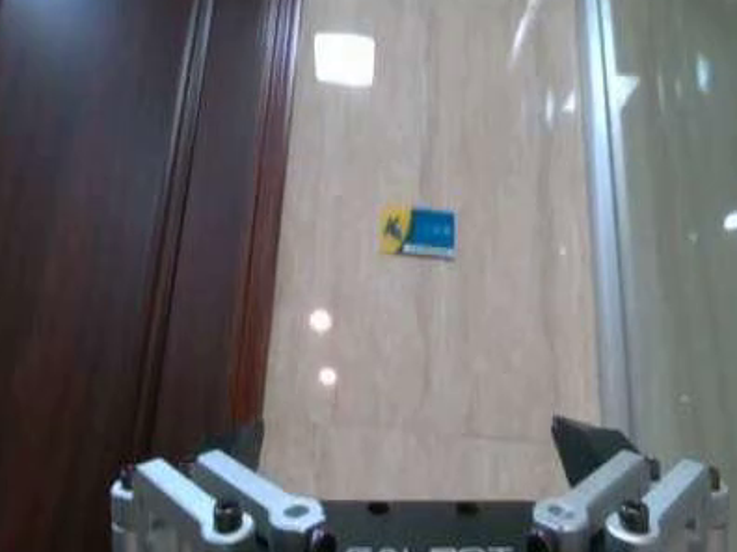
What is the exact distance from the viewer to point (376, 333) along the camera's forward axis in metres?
0.923

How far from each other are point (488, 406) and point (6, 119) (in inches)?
36.49

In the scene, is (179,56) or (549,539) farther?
(179,56)

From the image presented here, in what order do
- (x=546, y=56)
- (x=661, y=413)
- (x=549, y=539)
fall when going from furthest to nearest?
1. (x=546, y=56)
2. (x=661, y=413)
3. (x=549, y=539)

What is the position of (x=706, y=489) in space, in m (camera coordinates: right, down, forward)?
(0.088, 0.042, 0.157)

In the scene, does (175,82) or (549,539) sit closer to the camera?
(549,539)

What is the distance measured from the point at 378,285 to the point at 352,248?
0.062 m

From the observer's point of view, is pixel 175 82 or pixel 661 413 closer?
pixel 661 413

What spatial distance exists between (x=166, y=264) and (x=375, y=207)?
1.203 feet

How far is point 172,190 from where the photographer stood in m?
1.070

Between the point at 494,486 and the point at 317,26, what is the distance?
644 millimetres

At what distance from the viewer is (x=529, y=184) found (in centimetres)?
99.9

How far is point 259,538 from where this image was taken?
14.1 cm

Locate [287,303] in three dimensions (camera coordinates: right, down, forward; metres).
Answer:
(-0.123, 0.031, 0.928)

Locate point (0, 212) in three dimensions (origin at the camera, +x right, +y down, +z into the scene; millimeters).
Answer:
(-635, -83, 1044)

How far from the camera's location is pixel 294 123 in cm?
100.4

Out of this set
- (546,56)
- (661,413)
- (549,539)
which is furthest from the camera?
(546,56)

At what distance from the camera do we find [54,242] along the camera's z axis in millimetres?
1036

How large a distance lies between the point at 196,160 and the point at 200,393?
317 mm

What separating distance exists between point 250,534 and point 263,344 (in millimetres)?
765

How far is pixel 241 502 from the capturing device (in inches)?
5.77

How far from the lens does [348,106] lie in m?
1.018

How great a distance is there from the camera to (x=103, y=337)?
0.999 metres
